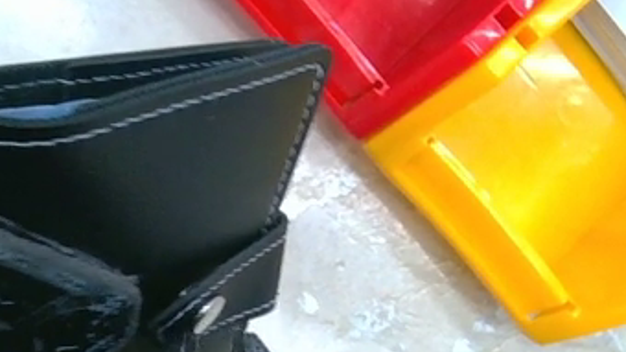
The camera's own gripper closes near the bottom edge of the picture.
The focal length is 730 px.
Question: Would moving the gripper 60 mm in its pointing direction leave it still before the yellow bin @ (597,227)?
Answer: Yes

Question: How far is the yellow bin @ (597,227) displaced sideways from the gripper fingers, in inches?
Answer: 6.9 in to the right

